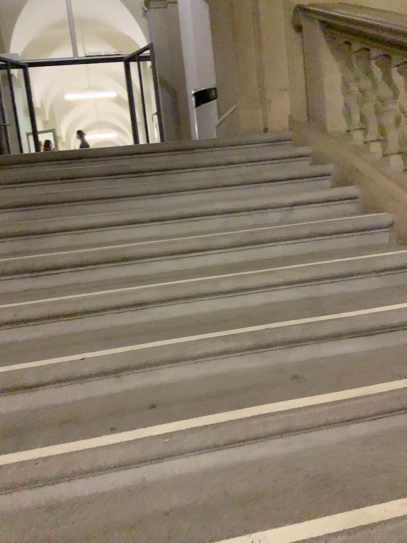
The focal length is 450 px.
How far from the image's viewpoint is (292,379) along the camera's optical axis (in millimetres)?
1567

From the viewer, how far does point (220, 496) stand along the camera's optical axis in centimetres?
122

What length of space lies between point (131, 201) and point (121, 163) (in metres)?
0.66

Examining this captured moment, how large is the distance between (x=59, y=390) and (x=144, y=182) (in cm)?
159

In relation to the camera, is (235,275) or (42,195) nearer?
(235,275)

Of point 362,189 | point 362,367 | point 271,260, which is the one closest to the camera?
point 362,367

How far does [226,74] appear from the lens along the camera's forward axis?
375cm

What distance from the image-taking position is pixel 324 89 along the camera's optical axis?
10.3 ft

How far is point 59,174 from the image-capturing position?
3.00 m

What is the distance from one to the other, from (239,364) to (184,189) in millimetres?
1381

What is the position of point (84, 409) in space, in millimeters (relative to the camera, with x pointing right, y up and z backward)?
(-380, -464, -1458)

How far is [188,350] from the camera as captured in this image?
5.32ft

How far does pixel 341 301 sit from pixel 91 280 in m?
1.10

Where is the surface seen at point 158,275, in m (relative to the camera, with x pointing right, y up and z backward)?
(-0.20, -0.05, -2.06)

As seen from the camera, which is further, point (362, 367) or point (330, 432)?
point (362, 367)

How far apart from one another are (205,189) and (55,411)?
1665 millimetres

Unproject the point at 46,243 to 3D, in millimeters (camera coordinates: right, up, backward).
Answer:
(-785, 109, -2273)

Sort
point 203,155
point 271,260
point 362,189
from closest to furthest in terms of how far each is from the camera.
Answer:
point 271,260
point 362,189
point 203,155

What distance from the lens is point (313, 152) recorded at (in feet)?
10.3

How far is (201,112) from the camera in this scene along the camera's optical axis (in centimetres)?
482

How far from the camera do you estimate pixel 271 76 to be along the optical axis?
11.5 ft

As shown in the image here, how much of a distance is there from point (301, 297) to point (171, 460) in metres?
0.92

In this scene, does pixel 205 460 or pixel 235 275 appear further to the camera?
pixel 235 275
